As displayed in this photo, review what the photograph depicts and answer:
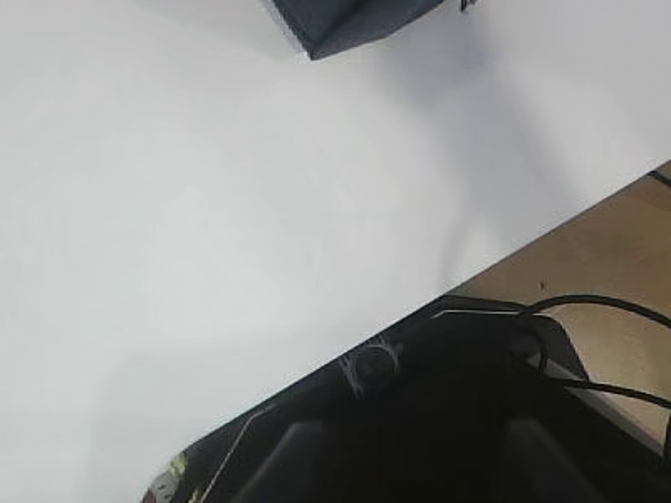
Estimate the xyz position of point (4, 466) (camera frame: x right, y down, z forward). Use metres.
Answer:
(-0.123, 0.081, 0.321)

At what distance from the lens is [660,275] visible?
4.323 feet

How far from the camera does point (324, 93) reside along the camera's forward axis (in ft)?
1.198

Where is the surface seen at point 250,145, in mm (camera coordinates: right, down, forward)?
(-36, -45, 355)

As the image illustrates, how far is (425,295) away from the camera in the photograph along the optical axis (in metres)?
0.370

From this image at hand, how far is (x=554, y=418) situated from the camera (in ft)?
2.412

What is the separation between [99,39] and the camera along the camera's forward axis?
1.126 ft

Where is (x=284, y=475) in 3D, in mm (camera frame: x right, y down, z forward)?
(-6, 27, 100)

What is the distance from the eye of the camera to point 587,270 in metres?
1.286

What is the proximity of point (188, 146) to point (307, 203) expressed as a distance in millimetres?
54

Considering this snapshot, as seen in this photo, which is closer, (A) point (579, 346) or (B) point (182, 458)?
(B) point (182, 458)

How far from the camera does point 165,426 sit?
1.106 feet

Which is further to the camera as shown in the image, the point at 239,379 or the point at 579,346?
the point at 579,346

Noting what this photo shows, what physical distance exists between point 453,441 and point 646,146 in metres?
0.415

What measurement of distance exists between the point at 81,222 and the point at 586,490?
0.277 metres

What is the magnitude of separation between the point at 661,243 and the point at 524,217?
3.403ft

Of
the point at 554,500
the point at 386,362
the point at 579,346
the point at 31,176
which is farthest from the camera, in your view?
the point at 579,346

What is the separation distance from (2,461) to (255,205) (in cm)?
13.7

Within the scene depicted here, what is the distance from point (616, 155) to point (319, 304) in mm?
169

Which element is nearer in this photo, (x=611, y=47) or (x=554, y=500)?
(x=554, y=500)

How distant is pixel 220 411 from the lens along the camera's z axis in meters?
0.343

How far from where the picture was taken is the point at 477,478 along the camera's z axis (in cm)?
69.9

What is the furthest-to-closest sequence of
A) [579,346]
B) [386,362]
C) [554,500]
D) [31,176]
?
[579,346] > [386,362] > [31,176] > [554,500]
